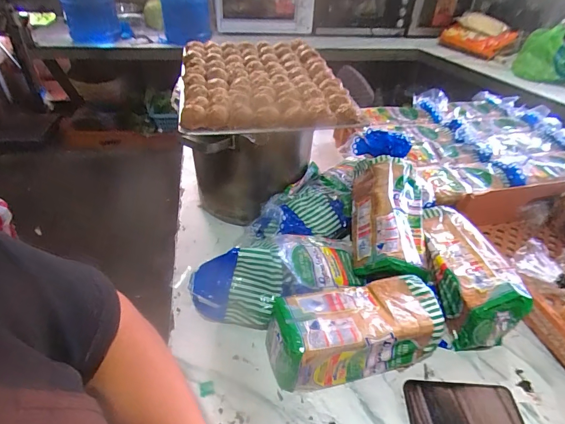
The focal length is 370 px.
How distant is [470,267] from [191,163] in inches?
30.28

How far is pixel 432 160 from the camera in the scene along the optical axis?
3.172 feet

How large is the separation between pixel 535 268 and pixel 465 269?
0.542ft

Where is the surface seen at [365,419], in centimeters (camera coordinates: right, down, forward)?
(12.4, 31.1, 56.1)

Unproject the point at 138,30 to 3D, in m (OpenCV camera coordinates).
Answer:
(-0.887, -1.111, 2.297)

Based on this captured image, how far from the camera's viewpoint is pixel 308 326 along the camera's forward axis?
0.55 metres

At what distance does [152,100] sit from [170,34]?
0.38m

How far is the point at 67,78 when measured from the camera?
2.37 m

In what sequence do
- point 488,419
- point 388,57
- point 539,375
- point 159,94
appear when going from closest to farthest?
point 488,419, point 539,375, point 159,94, point 388,57

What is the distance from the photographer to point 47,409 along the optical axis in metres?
0.21

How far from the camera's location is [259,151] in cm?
73.2

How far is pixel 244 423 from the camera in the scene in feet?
1.80

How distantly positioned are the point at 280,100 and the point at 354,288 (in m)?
0.37

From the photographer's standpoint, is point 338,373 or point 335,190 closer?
point 338,373

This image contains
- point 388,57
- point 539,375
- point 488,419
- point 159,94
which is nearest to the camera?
point 488,419

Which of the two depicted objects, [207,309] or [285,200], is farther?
[285,200]

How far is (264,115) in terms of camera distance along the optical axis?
0.64 metres

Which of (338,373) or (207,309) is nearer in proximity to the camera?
(338,373)

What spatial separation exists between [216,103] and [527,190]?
71.5 centimetres

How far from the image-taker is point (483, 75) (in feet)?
7.83

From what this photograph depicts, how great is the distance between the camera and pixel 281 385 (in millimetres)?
596

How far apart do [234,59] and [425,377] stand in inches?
29.05

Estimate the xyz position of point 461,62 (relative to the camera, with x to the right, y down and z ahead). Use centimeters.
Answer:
(115.9, -96.5, 241.9)
